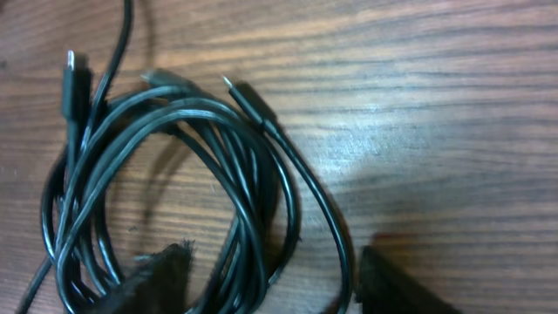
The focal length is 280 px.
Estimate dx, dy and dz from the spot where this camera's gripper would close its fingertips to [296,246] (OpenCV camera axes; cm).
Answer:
(0.9, 0.5, 2.9)

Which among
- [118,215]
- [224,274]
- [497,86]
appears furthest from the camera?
[118,215]

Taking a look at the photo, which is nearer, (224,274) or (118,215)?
(224,274)

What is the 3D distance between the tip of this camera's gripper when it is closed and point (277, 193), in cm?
3.8

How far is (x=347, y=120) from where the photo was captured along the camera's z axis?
123mm

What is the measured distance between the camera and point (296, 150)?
0.420 ft

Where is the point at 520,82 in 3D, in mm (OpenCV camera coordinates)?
(92, -27, 105)

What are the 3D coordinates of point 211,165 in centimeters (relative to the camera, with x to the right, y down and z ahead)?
(-2.9, 0.4, 12.8)

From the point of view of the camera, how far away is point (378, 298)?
7.8 centimetres

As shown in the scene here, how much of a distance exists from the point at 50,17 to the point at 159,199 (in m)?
0.151

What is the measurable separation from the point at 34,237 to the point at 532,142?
0.257m

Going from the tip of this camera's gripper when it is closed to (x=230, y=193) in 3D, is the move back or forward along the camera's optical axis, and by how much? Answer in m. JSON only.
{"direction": "forward", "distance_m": 0.026}

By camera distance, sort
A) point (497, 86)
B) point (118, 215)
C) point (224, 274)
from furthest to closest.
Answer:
point (118, 215)
point (224, 274)
point (497, 86)

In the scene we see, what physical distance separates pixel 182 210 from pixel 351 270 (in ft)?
0.279

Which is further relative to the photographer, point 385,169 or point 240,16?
point 240,16

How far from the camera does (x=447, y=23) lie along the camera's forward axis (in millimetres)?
115

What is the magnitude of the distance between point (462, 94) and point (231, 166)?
0.099 metres

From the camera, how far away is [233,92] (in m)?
0.137

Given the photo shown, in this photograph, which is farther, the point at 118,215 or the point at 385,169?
the point at 118,215

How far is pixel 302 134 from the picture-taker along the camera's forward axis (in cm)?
12.8

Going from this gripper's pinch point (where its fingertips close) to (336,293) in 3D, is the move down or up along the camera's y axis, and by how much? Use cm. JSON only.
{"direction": "down", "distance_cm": 2.2}

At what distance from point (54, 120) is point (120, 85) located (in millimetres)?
54

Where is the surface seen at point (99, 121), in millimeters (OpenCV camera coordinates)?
(-86, -17, 137)

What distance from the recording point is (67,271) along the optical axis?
0.125 meters

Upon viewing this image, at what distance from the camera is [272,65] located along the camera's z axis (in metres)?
0.136

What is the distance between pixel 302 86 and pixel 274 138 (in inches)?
1.06

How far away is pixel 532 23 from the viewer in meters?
0.106
